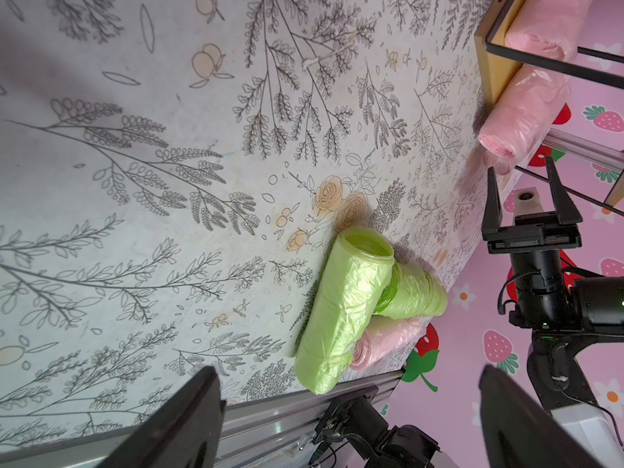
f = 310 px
Question: narrower than 0.09 m, the light green roll near x=356, y=276?
Answer: Yes

Question: Estimate the true distance between the light green roll near x=356, y=276 and the outermost pink roll near x=548, y=22. Answer in meters.
Answer: That's roughly 0.273 m.

Question: Which one is more in the foreground, the light green roll near x=356, y=276 or the outermost pink roll near x=548, y=22?
Answer: Pretty sure it's the light green roll.

Question: how long is the thing, the light green roll near x=356, y=276
Answer in meters.
Answer: close to 0.142 m

